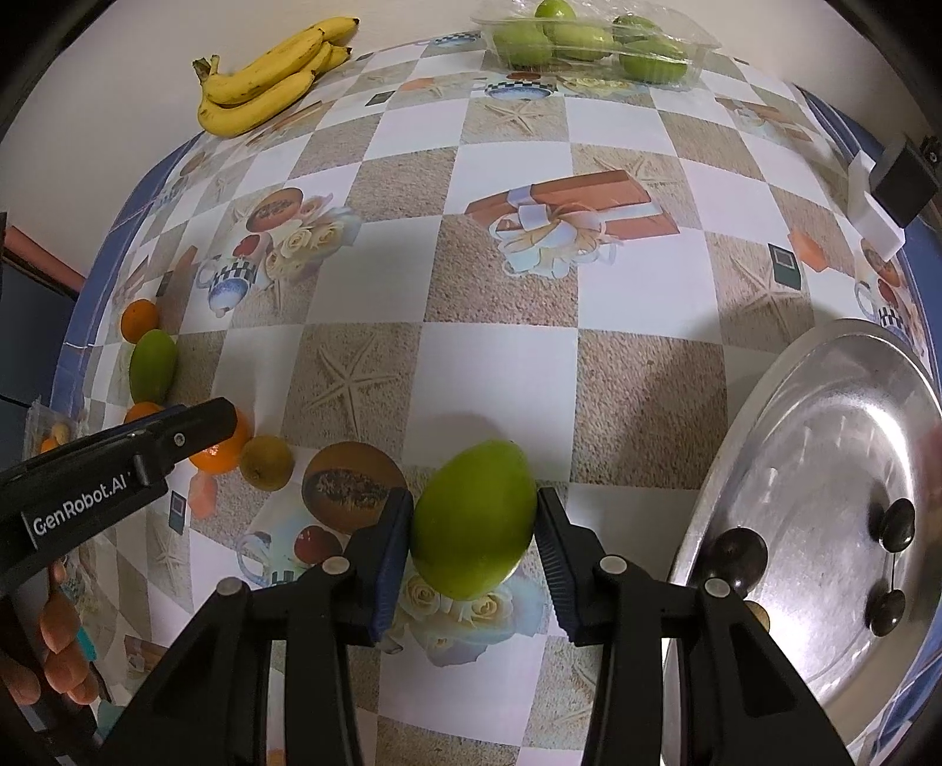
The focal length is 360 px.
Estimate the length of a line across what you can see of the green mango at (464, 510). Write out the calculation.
Real size ~ 3.5 cm
Edges: (425, 487), (526, 548)
Size in the image = sqrt((526 - 425)**2 + (548 - 487)**2) = 118 px
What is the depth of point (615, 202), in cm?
15.0
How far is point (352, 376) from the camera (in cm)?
15.7
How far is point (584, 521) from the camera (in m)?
0.125
